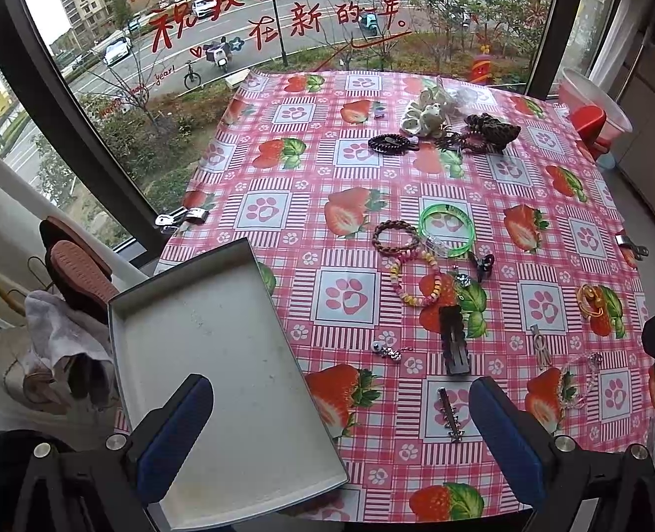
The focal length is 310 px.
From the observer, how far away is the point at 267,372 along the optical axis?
317 millimetres

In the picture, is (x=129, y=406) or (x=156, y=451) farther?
(x=129, y=406)

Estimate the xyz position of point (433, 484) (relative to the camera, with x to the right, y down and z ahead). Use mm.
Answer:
(109, 226, 246)

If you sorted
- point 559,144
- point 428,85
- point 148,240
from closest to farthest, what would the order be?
1. point 559,144
2. point 428,85
3. point 148,240

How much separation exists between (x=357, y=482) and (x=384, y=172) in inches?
16.30

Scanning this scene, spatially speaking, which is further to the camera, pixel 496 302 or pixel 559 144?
pixel 559 144

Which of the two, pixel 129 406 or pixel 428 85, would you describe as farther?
pixel 428 85

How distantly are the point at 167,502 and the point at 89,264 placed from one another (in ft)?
1.589

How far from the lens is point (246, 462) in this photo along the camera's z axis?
27.0 cm

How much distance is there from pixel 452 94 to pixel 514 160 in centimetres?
17.8

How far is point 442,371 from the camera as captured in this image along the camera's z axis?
0.305 meters

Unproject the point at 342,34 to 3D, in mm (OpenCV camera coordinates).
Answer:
(34, -638, 663)

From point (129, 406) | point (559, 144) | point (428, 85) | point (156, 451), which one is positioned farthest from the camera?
point (428, 85)

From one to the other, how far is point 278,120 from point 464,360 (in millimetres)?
515

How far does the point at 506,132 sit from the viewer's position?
0.404 m

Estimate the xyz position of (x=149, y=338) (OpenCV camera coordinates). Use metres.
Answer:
(-0.231, 0.090, 0.341)

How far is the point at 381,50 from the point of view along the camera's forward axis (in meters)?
0.747

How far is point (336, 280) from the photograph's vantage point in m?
0.367

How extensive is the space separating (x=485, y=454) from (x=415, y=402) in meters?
0.105

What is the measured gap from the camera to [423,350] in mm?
318

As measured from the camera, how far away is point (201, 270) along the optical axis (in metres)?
0.366

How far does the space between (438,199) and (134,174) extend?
0.808 m

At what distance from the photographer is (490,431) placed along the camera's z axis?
84 millimetres
